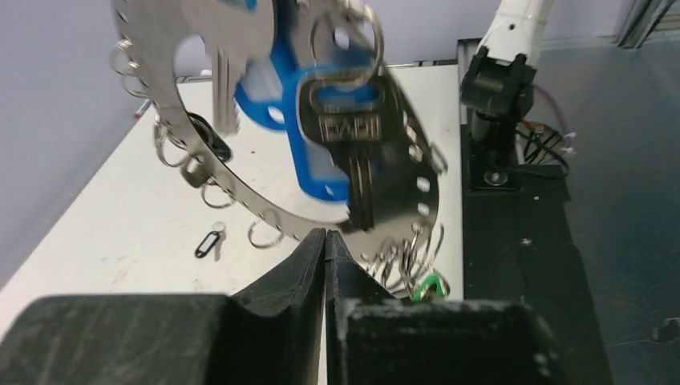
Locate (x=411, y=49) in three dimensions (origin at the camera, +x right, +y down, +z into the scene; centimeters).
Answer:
(16.2, -32.4, 75.9)

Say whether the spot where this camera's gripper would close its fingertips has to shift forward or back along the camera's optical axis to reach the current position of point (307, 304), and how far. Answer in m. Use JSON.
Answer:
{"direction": "back", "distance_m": 0.065}

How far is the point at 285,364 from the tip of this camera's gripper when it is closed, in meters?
0.093

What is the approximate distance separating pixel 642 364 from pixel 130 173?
31.89 inches

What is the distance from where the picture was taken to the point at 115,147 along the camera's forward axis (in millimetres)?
772

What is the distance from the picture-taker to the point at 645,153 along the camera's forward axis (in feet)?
1.574

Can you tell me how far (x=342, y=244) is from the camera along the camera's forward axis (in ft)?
0.396

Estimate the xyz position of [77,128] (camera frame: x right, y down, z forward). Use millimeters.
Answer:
(-536, -140, 705)

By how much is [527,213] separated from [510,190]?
0.042 m

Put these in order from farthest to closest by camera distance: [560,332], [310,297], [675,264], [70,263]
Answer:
[70,263]
[675,264]
[560,332]
[310,297]

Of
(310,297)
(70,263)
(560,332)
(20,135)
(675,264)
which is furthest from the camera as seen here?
(20,135)

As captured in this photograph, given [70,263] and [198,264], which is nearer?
[198,264]

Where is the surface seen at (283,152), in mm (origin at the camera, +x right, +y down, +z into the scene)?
(-98, -79, 627)

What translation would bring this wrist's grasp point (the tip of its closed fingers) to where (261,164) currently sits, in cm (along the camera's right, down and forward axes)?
(-13.2, -7.4, 46.8)

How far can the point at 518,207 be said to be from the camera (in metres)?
0.462

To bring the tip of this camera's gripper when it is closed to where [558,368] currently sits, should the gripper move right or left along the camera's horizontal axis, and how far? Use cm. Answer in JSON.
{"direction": "right", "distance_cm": 2.4}

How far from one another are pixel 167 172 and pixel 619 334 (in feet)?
2.323

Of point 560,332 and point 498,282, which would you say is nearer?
point 560,332

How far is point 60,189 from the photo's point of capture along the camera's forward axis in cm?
67.9

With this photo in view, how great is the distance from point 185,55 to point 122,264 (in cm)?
59.6

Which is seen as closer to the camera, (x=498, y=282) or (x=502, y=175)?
(x=498, y=282)

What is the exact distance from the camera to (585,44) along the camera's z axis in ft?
2.142

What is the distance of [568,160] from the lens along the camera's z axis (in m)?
0.497

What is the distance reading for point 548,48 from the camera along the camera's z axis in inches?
26.29

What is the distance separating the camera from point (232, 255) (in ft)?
1.663

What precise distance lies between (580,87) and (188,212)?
2.287 ft

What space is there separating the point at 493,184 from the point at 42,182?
793 millimetres
